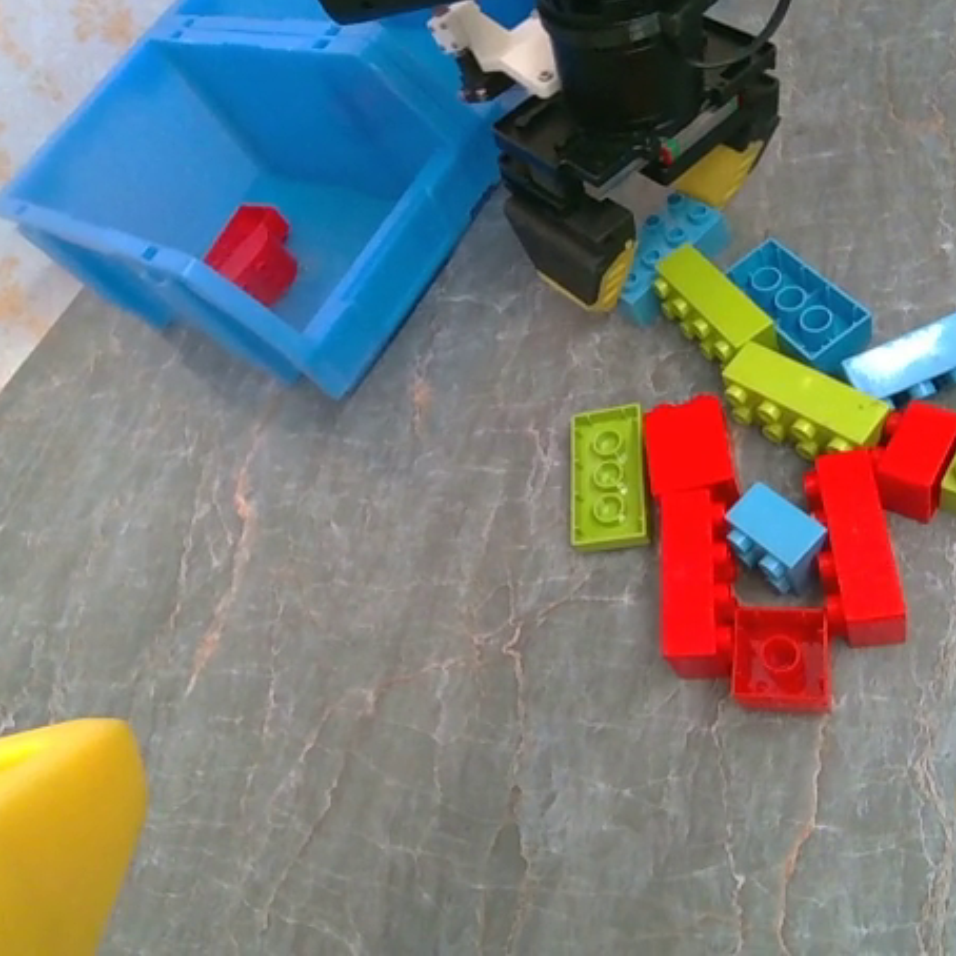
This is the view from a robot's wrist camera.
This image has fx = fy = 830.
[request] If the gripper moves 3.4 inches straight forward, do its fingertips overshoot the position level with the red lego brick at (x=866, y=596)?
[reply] no
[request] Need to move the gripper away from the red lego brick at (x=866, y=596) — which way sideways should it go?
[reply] left
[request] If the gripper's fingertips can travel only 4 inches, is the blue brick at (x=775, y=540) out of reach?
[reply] yes
